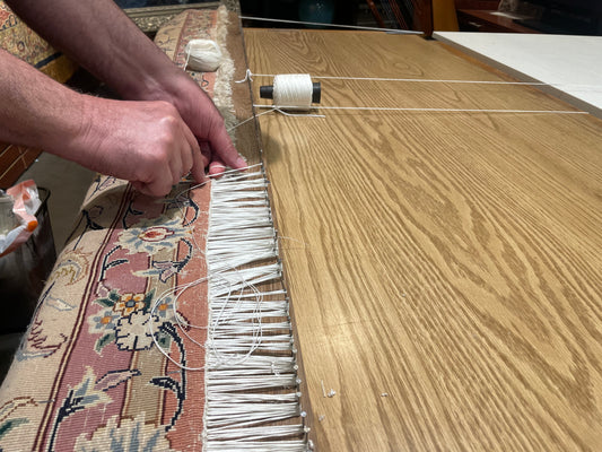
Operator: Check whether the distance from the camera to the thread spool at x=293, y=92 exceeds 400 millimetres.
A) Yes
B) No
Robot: A) Yes
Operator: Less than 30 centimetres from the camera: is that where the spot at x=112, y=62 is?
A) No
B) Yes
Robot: A) No
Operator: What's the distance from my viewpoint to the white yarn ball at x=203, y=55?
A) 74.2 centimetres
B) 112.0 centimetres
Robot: B) 112.0 centimetres
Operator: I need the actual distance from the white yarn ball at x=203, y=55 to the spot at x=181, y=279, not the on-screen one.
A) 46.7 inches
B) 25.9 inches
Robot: B) 25.9 inches
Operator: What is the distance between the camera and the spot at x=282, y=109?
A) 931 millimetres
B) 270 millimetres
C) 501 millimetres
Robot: A) 931 millimetres
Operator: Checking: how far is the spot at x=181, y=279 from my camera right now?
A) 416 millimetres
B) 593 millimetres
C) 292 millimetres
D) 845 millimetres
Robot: B) 593 millimetres
